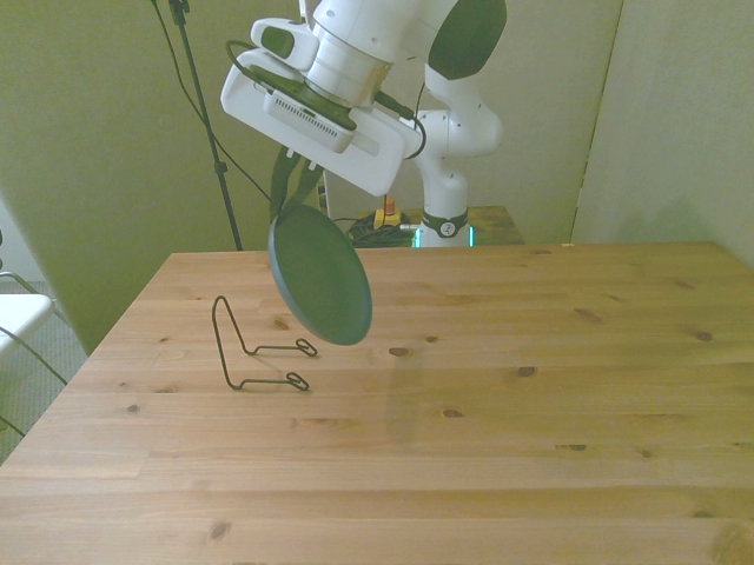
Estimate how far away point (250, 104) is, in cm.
47.8
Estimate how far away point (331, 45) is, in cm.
41.3
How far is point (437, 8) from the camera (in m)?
0.455
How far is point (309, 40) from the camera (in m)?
0.419
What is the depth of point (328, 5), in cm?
40.8
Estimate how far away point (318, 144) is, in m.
0.488
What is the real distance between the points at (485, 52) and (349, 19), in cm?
15.8
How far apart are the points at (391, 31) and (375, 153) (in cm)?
11.5
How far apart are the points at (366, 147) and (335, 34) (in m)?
0.109
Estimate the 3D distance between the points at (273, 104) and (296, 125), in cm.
3.0
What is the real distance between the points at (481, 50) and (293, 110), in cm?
20.2
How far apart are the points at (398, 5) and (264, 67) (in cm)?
14.5
